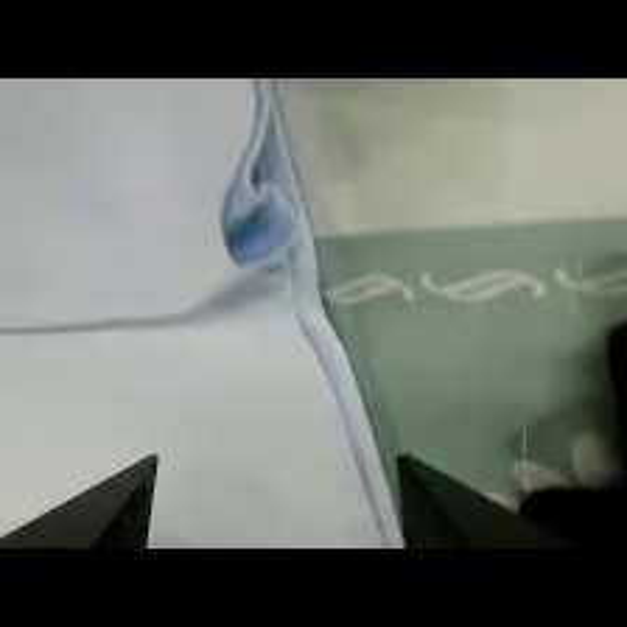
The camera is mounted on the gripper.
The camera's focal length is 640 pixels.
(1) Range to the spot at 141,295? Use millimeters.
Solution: 239 mm
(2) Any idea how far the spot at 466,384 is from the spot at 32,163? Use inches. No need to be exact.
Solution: 7 in
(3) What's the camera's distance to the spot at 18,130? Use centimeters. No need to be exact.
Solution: 21 cm
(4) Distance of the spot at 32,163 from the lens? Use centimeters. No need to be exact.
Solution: 22 cm
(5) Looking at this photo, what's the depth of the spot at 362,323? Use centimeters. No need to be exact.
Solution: 22 cm
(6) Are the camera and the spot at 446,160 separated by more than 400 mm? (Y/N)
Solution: N
